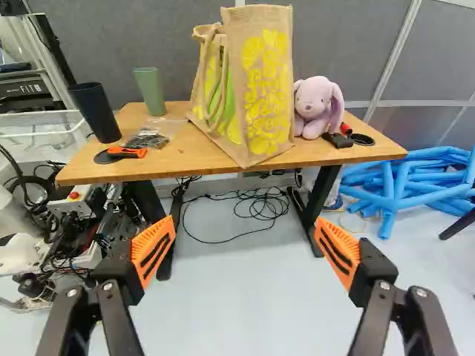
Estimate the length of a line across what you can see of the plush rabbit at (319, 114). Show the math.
Actual size ≈ 18.7 cm
Edges: (319, 76), (319, 136)
Apparent size = 136 - 76 = 60 px
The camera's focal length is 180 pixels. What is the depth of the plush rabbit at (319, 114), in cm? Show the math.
Distance from the camera = focal length · actual size / apparent size = 180 · 18.7 / 60 = 56.1 cm
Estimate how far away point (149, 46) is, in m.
0.858
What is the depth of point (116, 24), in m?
0.787
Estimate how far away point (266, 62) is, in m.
0.379
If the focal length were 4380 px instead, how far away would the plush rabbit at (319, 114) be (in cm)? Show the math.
Distance from the camera = focal length · actual size / apparent size = 4380 · 18.7 / 60 = 1365.1 cm
